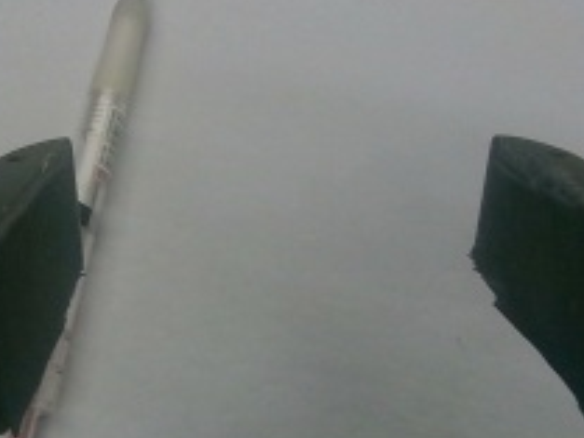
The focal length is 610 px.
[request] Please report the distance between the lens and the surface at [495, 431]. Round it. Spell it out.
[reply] fourteen centimetres
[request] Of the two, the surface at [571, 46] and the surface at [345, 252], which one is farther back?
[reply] the surface at [571, 46]
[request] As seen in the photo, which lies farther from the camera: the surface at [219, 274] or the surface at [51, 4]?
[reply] the surface at [51, 4]
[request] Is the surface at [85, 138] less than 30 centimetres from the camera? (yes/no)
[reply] yes
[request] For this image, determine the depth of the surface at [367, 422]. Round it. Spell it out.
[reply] fourteen centimetres
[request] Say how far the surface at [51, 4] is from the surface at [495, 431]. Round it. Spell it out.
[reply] eighteen centimetres
